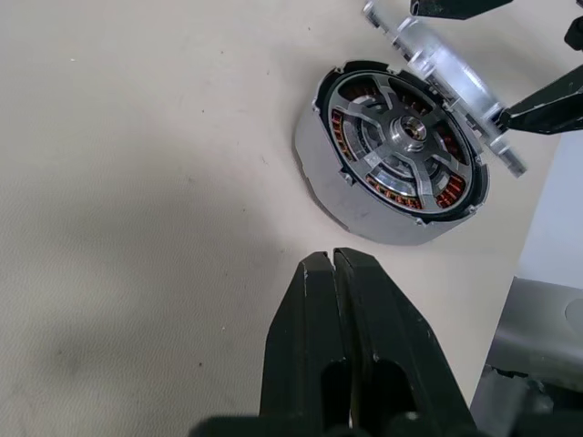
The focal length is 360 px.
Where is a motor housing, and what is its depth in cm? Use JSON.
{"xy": [338, 192], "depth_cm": 14.4}
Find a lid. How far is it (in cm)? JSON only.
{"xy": [444, 71], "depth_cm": 12.3}
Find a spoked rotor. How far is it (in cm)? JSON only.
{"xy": [402, 135], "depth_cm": 15.5}
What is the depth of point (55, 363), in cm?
9.5
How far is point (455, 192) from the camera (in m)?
0.154
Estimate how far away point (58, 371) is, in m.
0.095
